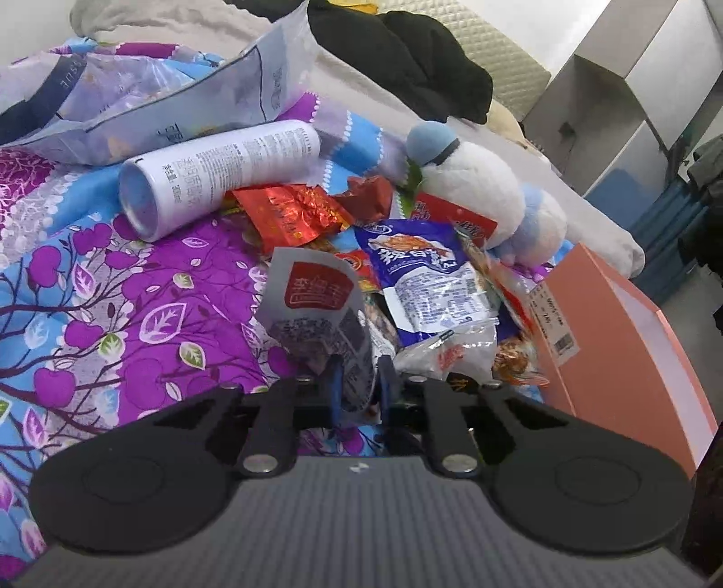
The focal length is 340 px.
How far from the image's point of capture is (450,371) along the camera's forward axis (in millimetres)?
189

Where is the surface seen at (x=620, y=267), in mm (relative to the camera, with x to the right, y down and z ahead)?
(818, -54, 839)

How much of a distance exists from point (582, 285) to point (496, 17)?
75.55 inches

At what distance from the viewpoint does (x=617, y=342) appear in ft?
0.744

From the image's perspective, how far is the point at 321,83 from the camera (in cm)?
41.6

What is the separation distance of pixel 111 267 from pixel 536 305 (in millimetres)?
374

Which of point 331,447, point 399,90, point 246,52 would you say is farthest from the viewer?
point 399,90

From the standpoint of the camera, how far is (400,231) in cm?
34.4

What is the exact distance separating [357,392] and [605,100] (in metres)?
2.476

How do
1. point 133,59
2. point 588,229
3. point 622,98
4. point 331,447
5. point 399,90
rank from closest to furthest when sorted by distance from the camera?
point 331,447, point 133,59, point 399,90, point 588,229, point 622,98

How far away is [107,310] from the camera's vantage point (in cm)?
14.4

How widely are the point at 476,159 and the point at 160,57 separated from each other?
1.373 feet

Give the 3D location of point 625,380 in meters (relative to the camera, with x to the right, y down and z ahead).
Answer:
(0.218, 0.079, 0.209)

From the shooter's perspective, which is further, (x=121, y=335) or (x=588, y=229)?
(x=588, y=229)

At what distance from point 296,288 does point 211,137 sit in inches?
6.16

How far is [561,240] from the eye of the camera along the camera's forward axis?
16.63 inches

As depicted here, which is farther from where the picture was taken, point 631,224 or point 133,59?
point 631,224

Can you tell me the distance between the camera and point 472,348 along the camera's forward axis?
19.3 centimetres

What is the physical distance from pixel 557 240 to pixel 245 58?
1.418 feet

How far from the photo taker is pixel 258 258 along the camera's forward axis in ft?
0.768

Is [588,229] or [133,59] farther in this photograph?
[588,229]

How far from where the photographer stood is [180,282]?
0.563 ft

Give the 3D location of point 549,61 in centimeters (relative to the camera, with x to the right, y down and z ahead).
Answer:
(117.1, -139.0, 152.4)
